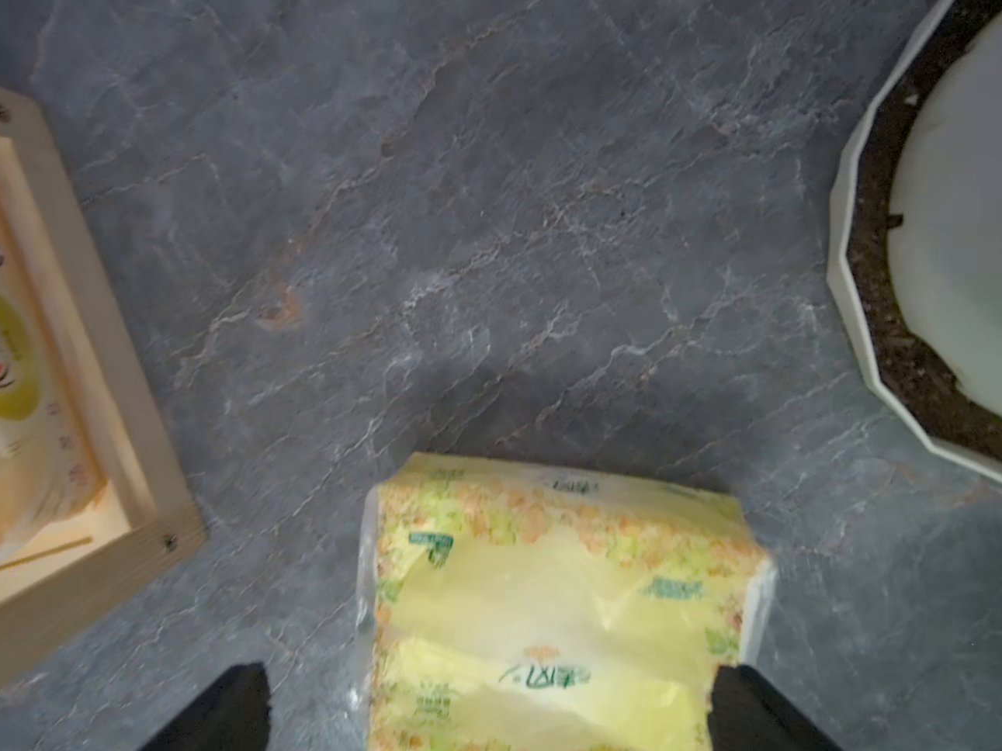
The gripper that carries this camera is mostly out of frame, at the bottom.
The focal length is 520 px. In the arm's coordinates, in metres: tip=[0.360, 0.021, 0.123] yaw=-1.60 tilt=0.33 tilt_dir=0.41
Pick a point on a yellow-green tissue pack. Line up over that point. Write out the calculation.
Yellow-green tissue pack: at (566, 595)
Going straight down, the gripper lands at: (529, 543)
Gap right in the image ≈ 0.011 m
Gap up in the image ≈ -0.015 m
Image right, in the arm's axes = (cos(yaw), sin(yaw)) = (cos(-1.60), sin(-1.60)) = (-0.029, -1.000)
Image up, in the arm's axes = (-sin(yaw), cos(yaw)) = (1.000, -0.029)
Move = gap right × image right + gap up × image up = 0.011 × (-0.029, -1.000) + (-0.015) × (1.000, -0.029) = (-0.015, -0.011) m
Target = tip + move = (0.360, 0.021) + (-0.015, -0.011) = (0.345, 0.010) m
Distance to move = √((-0.015)² + (-0.011)²) = 0.019 m
Lined up before the move (within 0.02 m)? 0.019 < 0.02, so yes
